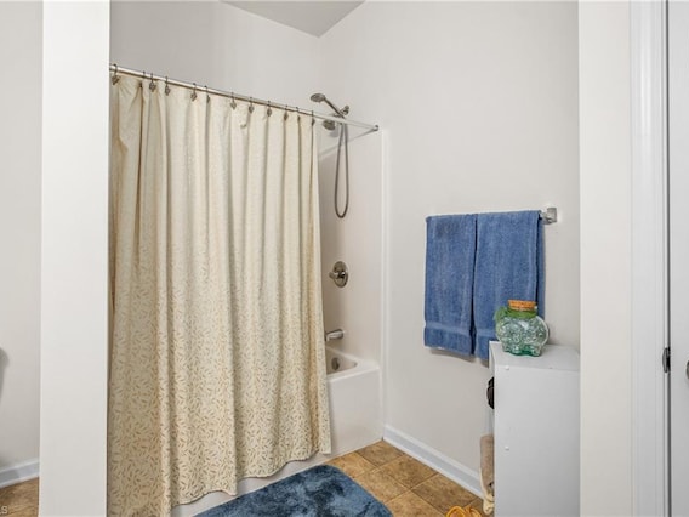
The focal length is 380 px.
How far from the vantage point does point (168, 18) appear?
87.9 inches

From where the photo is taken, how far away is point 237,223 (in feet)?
5.66

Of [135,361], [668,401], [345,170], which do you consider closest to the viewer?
[668,401]

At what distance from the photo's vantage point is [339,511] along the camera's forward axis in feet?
5.18

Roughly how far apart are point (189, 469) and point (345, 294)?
126 cm

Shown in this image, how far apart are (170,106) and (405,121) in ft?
3.81

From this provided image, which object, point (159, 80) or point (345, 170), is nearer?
point (159, 80)

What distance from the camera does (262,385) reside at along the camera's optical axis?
1.75m

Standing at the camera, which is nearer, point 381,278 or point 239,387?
point 239,387

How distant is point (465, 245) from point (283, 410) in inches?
45.0

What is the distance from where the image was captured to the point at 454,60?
71.9 inches

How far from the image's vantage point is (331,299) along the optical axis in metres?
2.59

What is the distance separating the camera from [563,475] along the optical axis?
1186mm

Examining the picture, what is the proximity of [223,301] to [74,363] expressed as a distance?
612 millimetres

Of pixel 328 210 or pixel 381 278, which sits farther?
pixel 328 210

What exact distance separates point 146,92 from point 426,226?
1.36 metres

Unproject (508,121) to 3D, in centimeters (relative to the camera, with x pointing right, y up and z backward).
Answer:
(69, 58, -162)

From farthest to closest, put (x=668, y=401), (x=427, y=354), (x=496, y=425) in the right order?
(x=427, y=354)
(x=496, y=425)
(x=668, y=401)

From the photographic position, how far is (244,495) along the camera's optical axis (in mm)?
1693

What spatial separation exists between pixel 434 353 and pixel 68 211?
1604 millimetres

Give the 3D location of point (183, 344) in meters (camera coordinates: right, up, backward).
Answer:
(-0.65, -0.35, -1.56)

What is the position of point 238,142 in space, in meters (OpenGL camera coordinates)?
(-0.48, 0.52, -1.73)

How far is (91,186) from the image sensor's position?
3.68 ft
